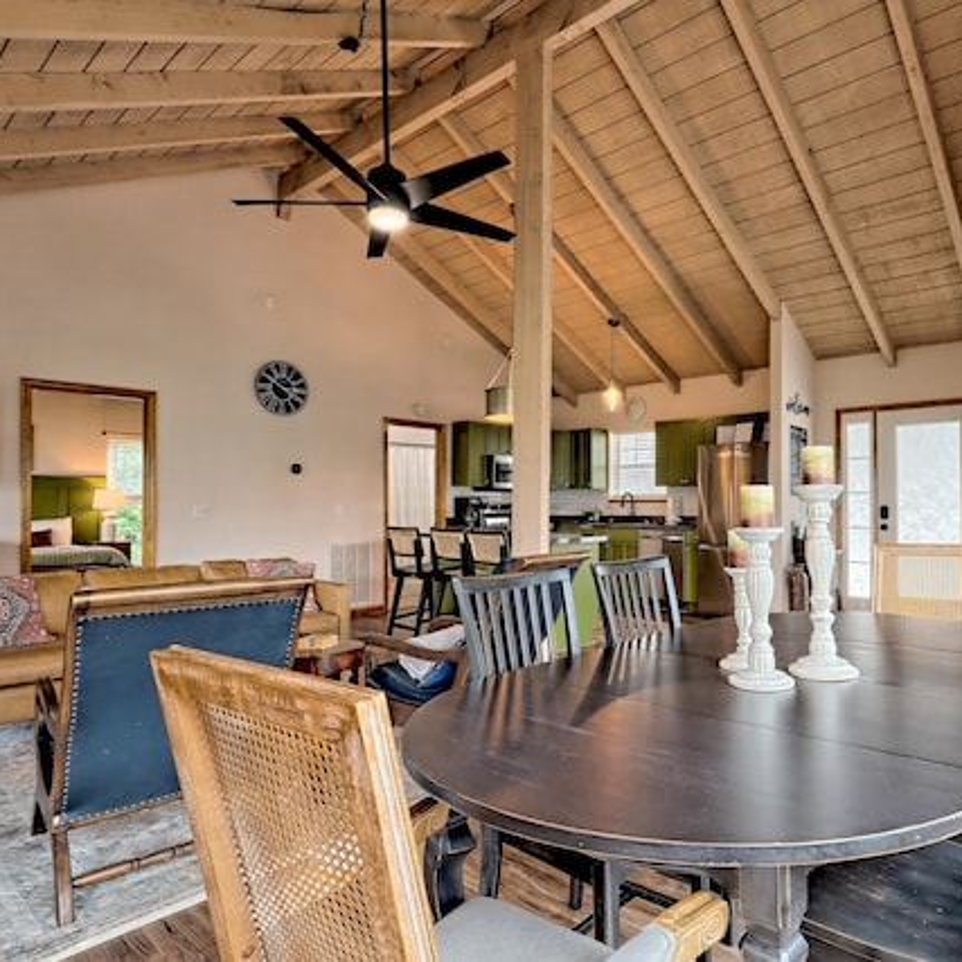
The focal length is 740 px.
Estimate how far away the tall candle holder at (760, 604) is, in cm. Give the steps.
Endpoints: (761, 526), (761, 693)
Actual size ~ 39.0 cm
Size in the image = 693 - 526 = 167 px
Depth = focal length * actual size / size in the image = 740 * 39.0 / 167 = 172.8 cm
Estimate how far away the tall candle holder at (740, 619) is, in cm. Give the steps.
Endpoints: (738, 567), (733, 673)
Actual size ~ 26.6 cm
Size in the image = sqrt((738 - 733)**2 + (673 - 567)**2) = 106 px
Depth = focal length * actual size / size in the image = 740 * 26.6 / 106 = 185.7 cm
